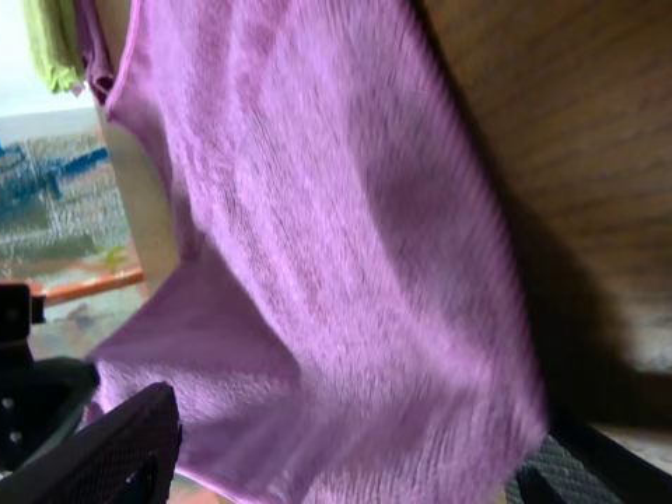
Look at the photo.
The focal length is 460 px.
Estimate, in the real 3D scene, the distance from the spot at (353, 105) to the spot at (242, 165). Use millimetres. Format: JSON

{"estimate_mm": 86}

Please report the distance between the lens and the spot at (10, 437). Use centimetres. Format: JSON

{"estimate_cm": 27.1}

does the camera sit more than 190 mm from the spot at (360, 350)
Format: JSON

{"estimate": false}

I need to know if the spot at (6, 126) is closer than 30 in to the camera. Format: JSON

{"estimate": false}

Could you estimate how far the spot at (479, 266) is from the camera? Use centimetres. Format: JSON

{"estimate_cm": 8.9}

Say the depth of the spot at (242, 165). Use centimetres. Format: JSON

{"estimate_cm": 18.2}

